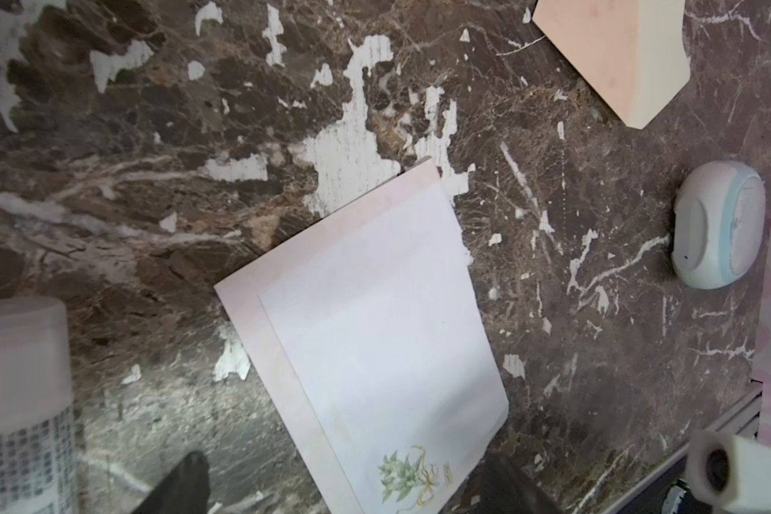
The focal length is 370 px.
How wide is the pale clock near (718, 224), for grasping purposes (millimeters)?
Approximately 76 millimeters.
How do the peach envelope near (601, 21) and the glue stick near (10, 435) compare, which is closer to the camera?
The glue stick.
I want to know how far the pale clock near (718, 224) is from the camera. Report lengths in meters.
Approximately 0.301 meters.
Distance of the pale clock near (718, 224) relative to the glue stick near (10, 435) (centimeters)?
Approximately 44.8 centimeters.
